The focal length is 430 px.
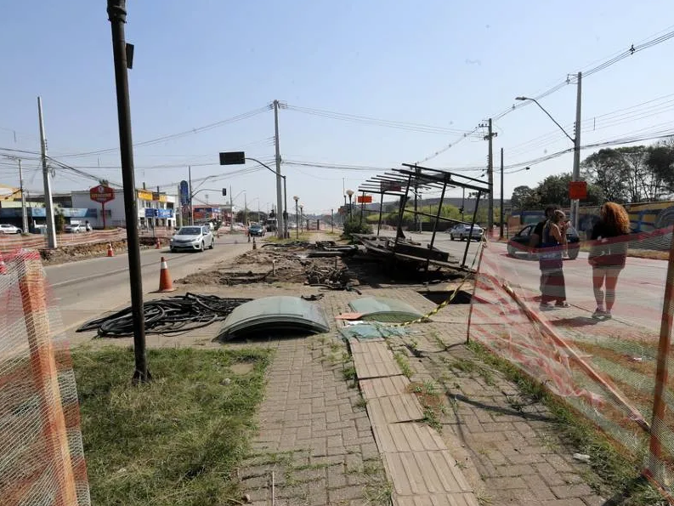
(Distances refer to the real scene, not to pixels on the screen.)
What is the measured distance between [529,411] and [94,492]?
10.0ft

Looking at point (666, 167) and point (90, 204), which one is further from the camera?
point (90, 204)

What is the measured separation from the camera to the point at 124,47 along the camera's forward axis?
3.93 m

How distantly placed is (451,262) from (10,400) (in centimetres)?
1060

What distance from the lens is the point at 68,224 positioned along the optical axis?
52.2 m

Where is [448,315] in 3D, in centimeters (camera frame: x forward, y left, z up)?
(721, -187, -104)

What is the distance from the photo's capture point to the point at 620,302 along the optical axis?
4.90 m

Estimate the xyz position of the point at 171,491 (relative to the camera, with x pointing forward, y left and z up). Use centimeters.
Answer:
(245, 93, -134)

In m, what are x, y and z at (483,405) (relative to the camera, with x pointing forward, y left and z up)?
(3.56, -1.21, -1.26)

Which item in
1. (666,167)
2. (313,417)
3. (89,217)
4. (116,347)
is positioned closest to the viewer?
(313,417)

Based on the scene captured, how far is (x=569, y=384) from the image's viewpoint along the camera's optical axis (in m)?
3.57

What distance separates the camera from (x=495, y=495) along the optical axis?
2.43m

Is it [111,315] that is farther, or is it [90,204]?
[90,204]

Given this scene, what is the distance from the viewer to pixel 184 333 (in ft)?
21.1

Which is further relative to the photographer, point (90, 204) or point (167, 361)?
point (90, 204)

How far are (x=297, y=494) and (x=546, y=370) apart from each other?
2.55 metres

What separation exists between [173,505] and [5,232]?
45514 mm

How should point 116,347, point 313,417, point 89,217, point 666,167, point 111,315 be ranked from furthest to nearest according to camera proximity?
point 89,217 > point 666,167 > point 111,315 > point 116,347 > point 313,417

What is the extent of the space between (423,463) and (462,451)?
338 millimetres

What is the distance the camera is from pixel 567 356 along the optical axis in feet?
11.8

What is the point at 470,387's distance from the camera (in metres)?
3.92

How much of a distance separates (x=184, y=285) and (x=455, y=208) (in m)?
49.3

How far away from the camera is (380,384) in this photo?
13.0 ft
